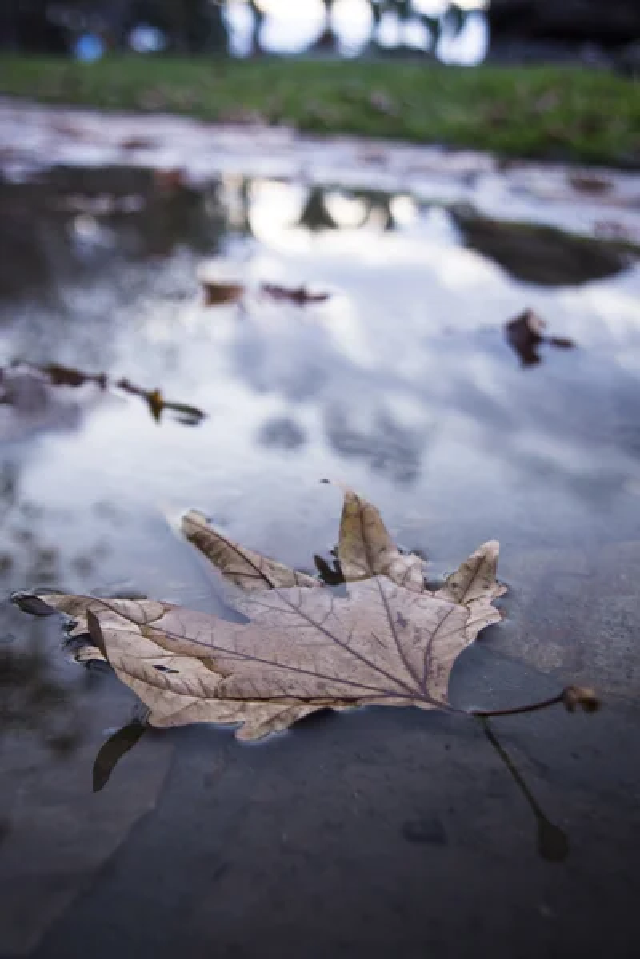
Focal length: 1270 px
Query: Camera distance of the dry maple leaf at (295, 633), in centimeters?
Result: 42.2 cm
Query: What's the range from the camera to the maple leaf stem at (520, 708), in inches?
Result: 15.9 in
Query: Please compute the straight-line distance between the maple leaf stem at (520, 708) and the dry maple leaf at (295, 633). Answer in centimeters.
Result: 7.7 cm
